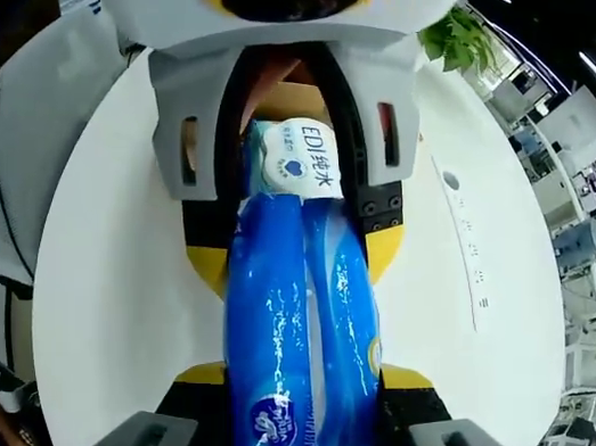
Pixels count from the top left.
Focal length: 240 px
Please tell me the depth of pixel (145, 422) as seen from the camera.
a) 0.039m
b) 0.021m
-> a) 0.039m
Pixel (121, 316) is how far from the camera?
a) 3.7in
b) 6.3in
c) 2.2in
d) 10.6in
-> b) 6.3in
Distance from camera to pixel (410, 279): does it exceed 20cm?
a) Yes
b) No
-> a) Yes
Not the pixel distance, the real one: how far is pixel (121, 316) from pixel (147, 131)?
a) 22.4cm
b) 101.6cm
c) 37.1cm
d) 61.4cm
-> a) 22.4cm
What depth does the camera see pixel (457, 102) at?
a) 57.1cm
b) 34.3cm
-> a) 57.1cm
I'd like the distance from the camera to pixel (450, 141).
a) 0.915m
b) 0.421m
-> b) 0.421m
